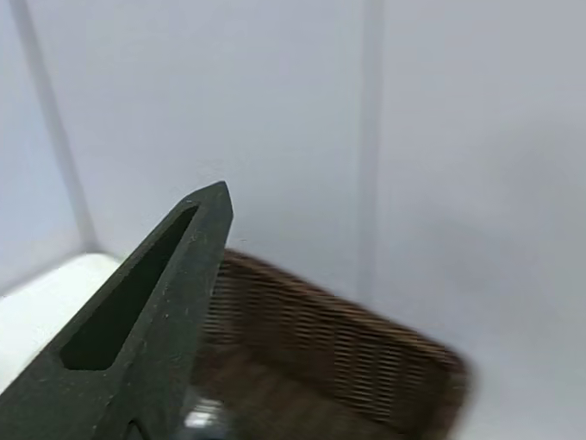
<question>How far away does the spot at <419, 23> sit from the point where this was shot?</question>
<answer>Roughly 33.9cm.</answer>
<question>How far off is the spot at <401, 430> from whoever took this picture?</question>
<answer>Roughly 48.9cm.</answer>
<question>Estimate the camera's range to the spot at <557, 392>.</question>
<answer>Roughly 38.4cm.</answer>
<question>What depth would a depth sensor at the camera report for the spot at <515, 193>?</question>
<answer>Roughly 34.4cm.</answer>
<question>What's the length of the vector from the spot at <342, 91> to the spot at <585, 333>?</question>
<answer>Roughly 23.9cm.</answer>
